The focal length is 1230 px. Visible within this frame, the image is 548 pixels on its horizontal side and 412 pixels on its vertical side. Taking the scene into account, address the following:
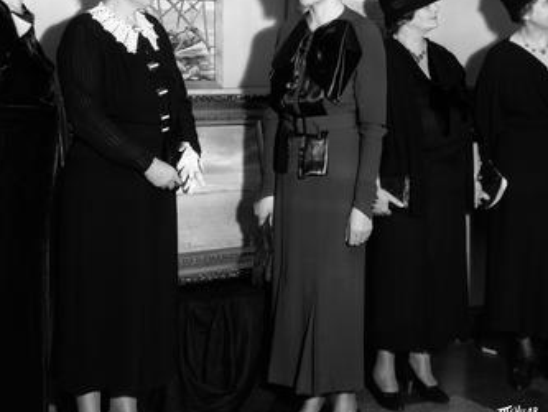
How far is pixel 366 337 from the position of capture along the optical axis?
17.7 ft

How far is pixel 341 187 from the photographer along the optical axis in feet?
15.4

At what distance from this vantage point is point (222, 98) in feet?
18.3

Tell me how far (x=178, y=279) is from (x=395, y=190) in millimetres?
961

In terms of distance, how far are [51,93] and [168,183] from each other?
73cm

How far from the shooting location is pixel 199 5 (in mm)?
5540

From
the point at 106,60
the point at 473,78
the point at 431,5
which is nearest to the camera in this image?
the point at 106,60

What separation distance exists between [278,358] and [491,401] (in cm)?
120

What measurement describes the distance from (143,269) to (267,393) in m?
0.97

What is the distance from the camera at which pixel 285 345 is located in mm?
4797

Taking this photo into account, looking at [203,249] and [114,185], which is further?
[203,249]

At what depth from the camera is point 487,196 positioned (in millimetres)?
5642

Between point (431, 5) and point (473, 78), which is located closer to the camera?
point (431, 5)

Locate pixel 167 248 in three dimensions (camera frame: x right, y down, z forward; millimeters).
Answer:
(-404, 158, 4665)

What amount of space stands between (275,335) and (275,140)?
2.49 ft

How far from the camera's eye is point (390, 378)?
543 cm

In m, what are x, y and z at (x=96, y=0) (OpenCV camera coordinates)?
(-0.76, -0.87, 5.23)

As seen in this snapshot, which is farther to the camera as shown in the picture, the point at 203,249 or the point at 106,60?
the point at 203,249

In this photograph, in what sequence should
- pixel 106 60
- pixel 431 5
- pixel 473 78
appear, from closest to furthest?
pixel 106 60 → pixel 431 5 → pixel 473 78

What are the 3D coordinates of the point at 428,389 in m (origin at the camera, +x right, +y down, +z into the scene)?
(0.68, 0.81, 5.46)

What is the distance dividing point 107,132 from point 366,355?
190 cm

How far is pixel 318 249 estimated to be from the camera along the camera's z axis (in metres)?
4.70

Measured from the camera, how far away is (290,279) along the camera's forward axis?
4.74m
